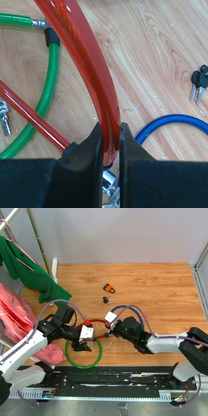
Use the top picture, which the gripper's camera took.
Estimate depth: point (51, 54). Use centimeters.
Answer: 24 cm
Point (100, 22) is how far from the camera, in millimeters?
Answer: 289 mm
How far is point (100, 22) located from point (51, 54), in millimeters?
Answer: 98 mm
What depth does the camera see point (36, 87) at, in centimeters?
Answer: 23 cm
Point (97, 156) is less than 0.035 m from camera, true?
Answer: no
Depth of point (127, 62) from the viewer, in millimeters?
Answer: 274 mm
